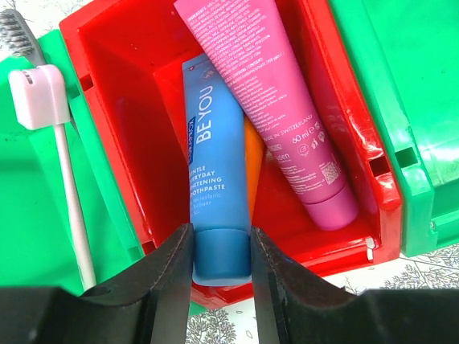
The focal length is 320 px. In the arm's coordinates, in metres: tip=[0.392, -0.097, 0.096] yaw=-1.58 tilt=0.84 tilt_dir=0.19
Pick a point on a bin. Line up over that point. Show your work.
Bin: pixel (420, 54)
Spot straight below the gripper: (222, 233)
Gap right in the image ~ 0.105 m
Gap up in the image ~ 0.101 m
Image right, in the arm's axes = (cos(yaw), sin(yaw)) = (cos(-1.58), sin(-1.58)) = (-0.009, -1.000)
Image up, in the arm's axes = (-sin(yaw), cos(yaw)) = (1.000, -0.009)
Move = gap right * image right + gap up * image up = 0.105 * (-0.009, -1.000) + 0.101 * (1.000, -0.009) = (0.100, -0.106) m
Target = tip + move = (0.392, -0.097) + (0.100, -0.106) = (0.492, -0.203) m
Distance to move = sqrt(0.100**2 + (-0.106)**2) = 0.146 m
Lined up before moving (within 0.02 m)? 0.146 >= 0.02, so no
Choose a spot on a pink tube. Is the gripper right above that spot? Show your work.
Pink tube: pixel (241, 34)
Spot straight below the gripper: (222, 233)
Gap right in the image ~ 0.006 m
Gap up in the image ~ 0.096 m
Image right, in the arm's axes = (cos(yaw), sin(yaw)) = (cos(-1.58), sin(-1.58)) = (-0.009, -1.000)
Image up, in the arm's axes = (-sin(yaw), cos(yaw)) = (1.000, -0.009)
Move = gap right * image right + gap up * image up = 0.006 * (-0.009, -1.000) + 0.096 * (1.000, -0.009) = (0.096, -0.007) m
Target = tip + move = (0.392, -0.097) + (0.096, -0.007) = (0.488, -0.104) m
Distance to move = sqrt(0.096**2 + (-0.007)**2) = 0.096 m
Lined up (within 0.02 m)? 0.096 >= 0.02, so no
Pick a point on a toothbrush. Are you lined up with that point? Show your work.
Toothbrush: pixel (18, 38)
Spot straight below the gripper: (222, 233)
Gap right in the image ~ -0.099 m
Gap up in the image ~ 0.093 m
Image right, in the arm's axes = (cos(yaw), sin(yaw)) = (cos(-1.58), sin(-1.58)) = (-0.009, -1.000)
Image up, in the arm's axes = (-sin(yaw), cos(yaw)) = (1.000, -0.009)
Move = gap right * image right + gap up * image up = -0.099 * (-0.009, -1.000) + 0.093 * (1.000, -0.009) = (0.094, 0.098) m
Target = tip + move = (0.392, -0.097) + (0.094, 0.098) = (0.486, 0.001) m
Distance to move = sqrt(0.094**2 + 0.098**2) = 0.136 m
Lined up (within 0.02 m)? 0.136 >= 0.02, so no
